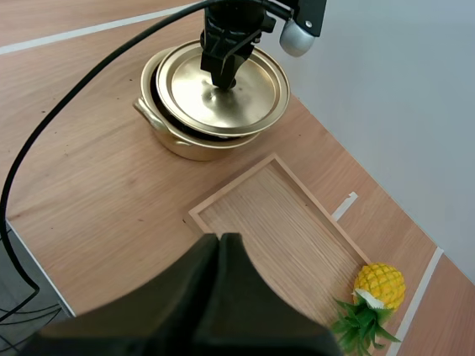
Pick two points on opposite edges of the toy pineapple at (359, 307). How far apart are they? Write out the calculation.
Actual size ≈ 6.0 cm
Edges: (338, 305), (394, 311)
Apparent size = √((394 - 338)² + (311 - 305)²) = 56 px
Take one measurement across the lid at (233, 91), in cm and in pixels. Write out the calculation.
Actual size ≈ 16.8 cm
Edges: (157, 82), (289, 98)
Apparent size = √((289 - 157)² + (98 - 82)²) = 133 px
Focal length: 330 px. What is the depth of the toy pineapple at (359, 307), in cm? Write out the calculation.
Depth = focal length · actual size / apparent size = 330 · 6.0 / 56 = 35.4 cm
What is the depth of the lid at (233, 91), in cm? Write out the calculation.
Depth = focal length · actual size / apparent size = 330 · 16.8 / 133 = 41.7 cm
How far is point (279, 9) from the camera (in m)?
0.290
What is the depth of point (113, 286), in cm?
32.6
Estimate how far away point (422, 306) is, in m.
0.461
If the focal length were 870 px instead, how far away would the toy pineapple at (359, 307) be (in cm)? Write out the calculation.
Depth = focal length · actual size / apparent size = 870 · 6.0 / 56 = 93.2 cm
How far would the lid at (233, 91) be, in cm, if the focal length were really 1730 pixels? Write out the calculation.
Depth = focal length · actual size / apparent size = 1730 · 16.8 / 133 = 218.5 cm
